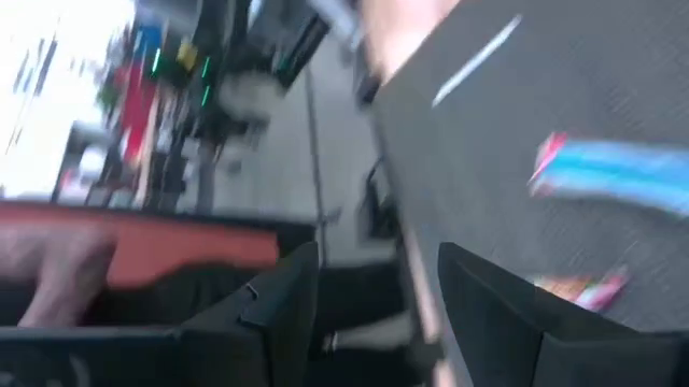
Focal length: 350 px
- How far away does the spot at pixel (227, 170) sit from the point where this was shot?
- 3.77 m
- Tell me which of the spot at pixel (214, 61) and the spot at pixel (484, 82) sits nearer to the lens.
- the spot at pixel (484, 82)
- depth check: the spot at pixel (290, 223) beyond the spot at pixel (68, 28)? True or false?
- false
- From this vantage point, how far off is the spot at pixel (157, 183)?
- 3.08 m
- How far does the camera sit from the spot at pixel (171, 187)?
- 3.19 m
- I need the actual distance from the spot at pixel (68, 28) to the spot at pixel (484, 82), not the on-screen one.
- 4.42 m
- How far is the spot at pixel (290, 223) from the spot at pixel (214, 61)?
- 1.47 m
